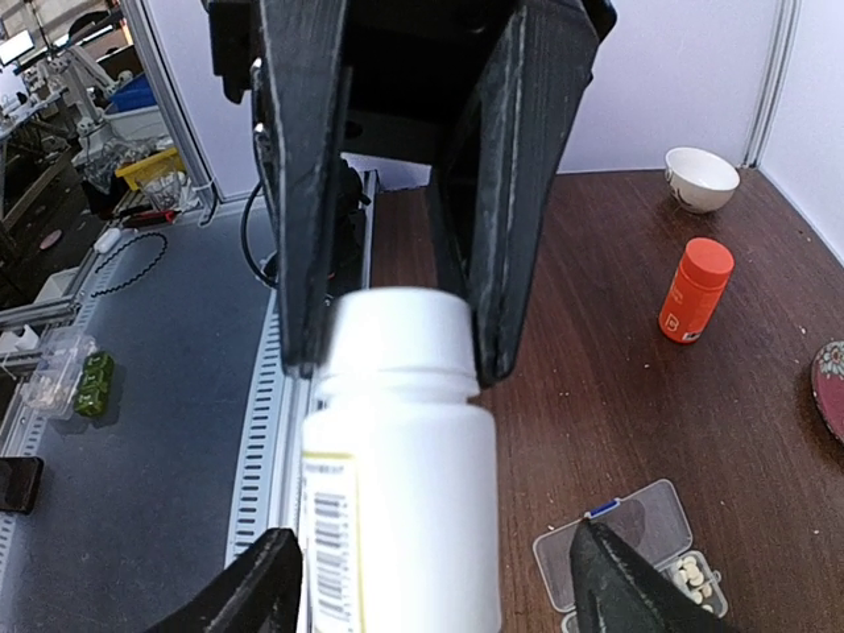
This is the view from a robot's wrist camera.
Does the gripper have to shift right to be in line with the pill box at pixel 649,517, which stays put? yep
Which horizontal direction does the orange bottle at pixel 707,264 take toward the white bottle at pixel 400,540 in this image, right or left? left
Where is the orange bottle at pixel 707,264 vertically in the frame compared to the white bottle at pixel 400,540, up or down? up
